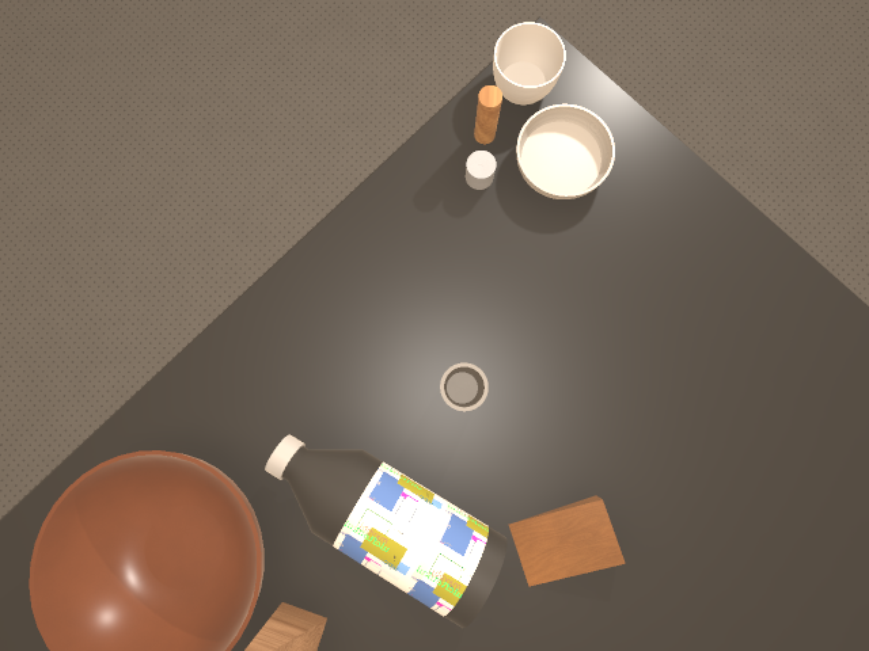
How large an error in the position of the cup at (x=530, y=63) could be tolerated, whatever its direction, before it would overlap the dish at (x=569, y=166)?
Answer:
10 mm
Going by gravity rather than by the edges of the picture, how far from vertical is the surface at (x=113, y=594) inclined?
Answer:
44 deg
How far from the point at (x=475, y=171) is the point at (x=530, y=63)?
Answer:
120 mm
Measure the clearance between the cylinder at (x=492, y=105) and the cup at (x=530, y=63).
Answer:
19 mm
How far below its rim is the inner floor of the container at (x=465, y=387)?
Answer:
41 mm
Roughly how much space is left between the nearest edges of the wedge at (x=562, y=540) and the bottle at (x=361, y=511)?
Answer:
16 mm
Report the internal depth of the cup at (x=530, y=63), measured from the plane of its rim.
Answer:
37 mm
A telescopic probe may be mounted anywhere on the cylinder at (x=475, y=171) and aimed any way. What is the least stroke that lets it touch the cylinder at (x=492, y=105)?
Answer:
17 mm
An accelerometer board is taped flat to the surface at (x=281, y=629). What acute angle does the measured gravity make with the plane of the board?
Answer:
0 deg
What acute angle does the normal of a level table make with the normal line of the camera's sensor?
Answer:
8 deg
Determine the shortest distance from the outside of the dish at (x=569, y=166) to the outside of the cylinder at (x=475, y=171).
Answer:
18 mm
